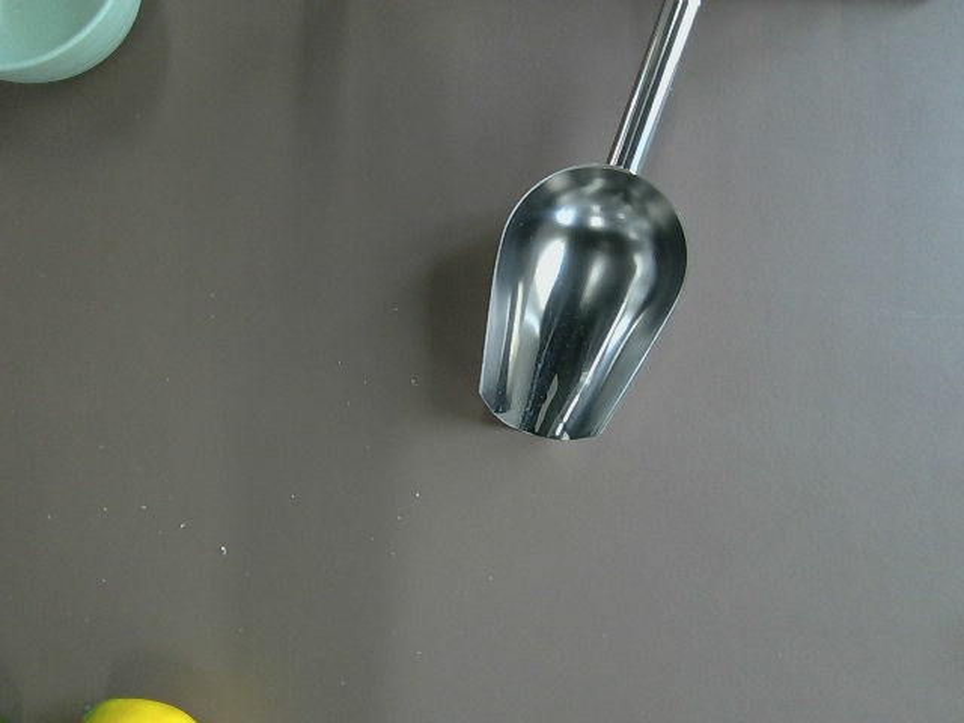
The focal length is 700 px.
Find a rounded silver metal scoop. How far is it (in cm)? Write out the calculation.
Pixel: (591, 264)
Edge pixels: (520, 202), (682, 229)
Apparent span = √((682 − 520)² + (229 − 202)²) = 164 px
Physical span ≈ 8.3 cm
Distance from the camera = focal length × physical span ÷ apparent span = 700 × 8.3 ÷ 164 = 35.4 cm
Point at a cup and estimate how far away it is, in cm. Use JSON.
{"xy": [35, 26], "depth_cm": 39.6}
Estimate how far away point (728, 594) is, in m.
0.383
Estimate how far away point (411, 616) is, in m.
0.385
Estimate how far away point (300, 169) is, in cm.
40.1
